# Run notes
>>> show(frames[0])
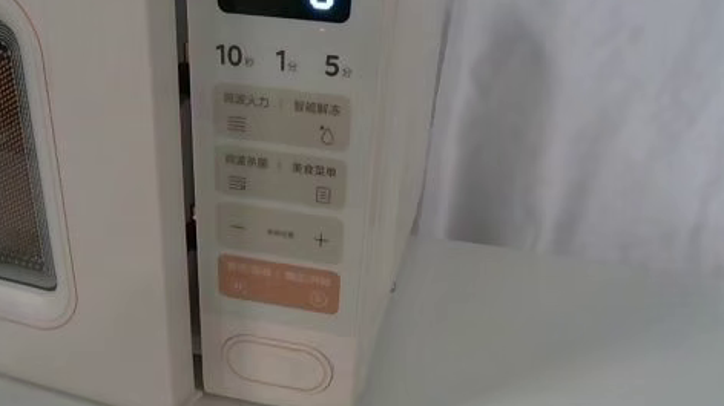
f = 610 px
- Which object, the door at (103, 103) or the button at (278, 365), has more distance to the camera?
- The button
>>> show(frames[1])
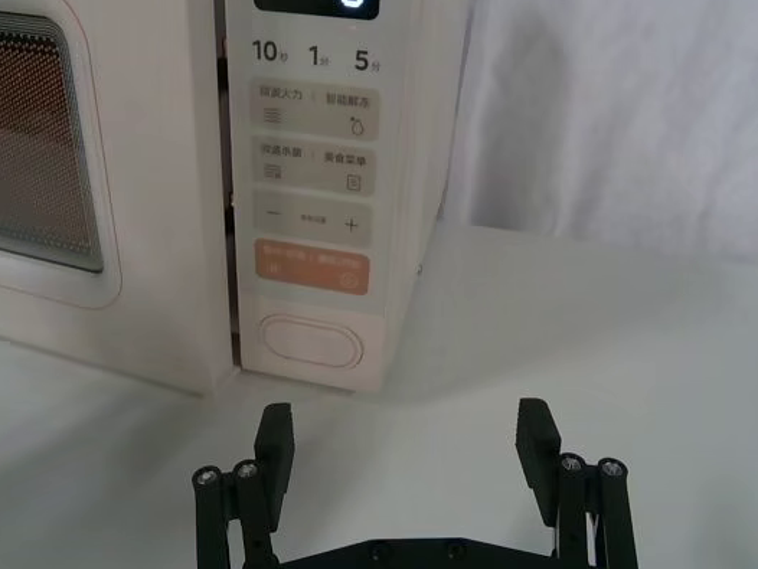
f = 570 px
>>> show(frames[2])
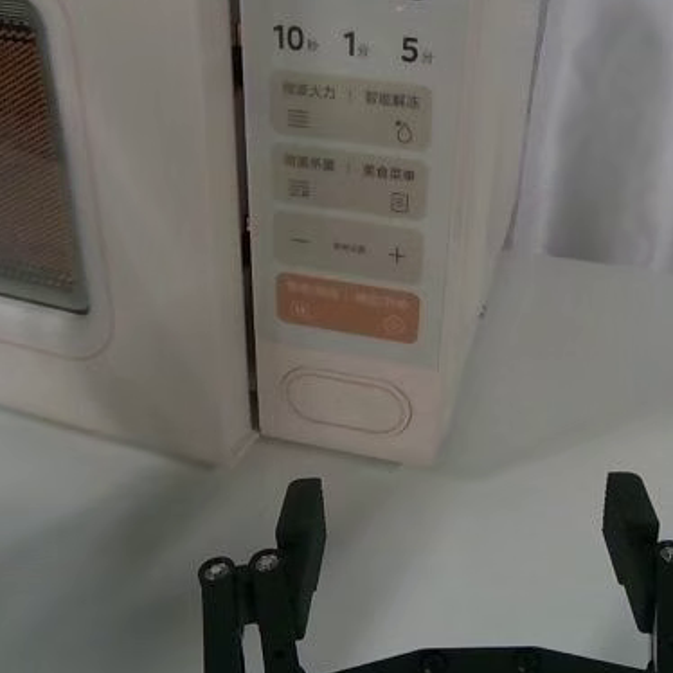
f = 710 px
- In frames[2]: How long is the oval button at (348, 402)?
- 2.3 inches
